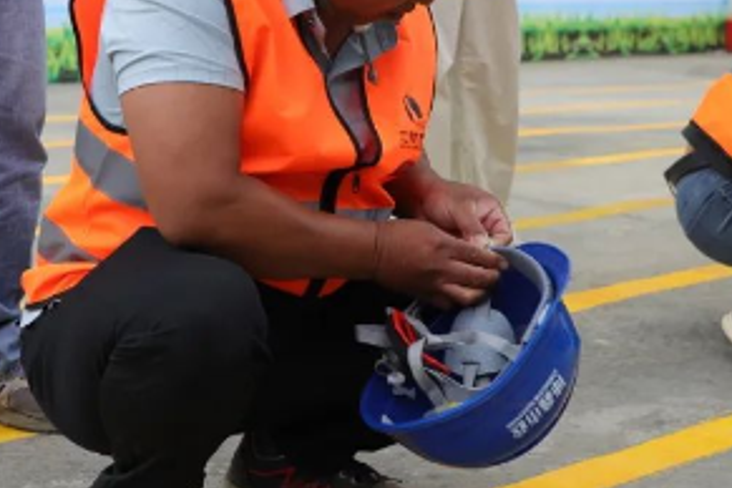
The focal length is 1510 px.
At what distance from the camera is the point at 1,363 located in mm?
2868

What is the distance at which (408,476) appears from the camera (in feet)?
8.71

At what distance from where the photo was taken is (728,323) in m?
3.48

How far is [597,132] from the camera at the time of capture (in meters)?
7.47

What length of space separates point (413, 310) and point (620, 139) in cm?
510

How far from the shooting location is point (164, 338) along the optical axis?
1897 mm

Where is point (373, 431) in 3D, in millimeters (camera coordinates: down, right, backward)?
(290, 12, -2364)

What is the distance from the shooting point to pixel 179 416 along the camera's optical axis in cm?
195

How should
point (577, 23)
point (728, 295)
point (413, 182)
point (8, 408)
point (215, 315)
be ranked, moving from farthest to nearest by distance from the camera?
1. point (577, 23)
2. point (728, 295)
3. point (8, 408)
4. point (413, 182)
5. point (215, 315)

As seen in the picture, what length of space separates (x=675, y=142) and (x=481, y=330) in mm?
5205

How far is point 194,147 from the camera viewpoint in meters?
1.91

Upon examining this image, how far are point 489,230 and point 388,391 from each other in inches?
11.4

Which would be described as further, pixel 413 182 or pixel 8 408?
pixel 8 408

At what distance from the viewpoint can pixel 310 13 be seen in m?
2.06

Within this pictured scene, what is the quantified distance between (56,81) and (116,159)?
24.0 feet

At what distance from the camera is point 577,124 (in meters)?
7.77

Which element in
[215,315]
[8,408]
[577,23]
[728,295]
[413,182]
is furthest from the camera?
[577,23]

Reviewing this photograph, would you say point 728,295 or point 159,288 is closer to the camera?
point 159,288

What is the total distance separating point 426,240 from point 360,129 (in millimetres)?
193

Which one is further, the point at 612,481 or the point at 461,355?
the point at 612,481

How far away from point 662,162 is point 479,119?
2376 mm

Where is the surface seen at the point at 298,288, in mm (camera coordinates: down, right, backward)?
(64, -100, -2224)

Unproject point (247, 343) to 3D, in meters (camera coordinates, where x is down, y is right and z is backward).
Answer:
(0.13, -0.15, -1.95)
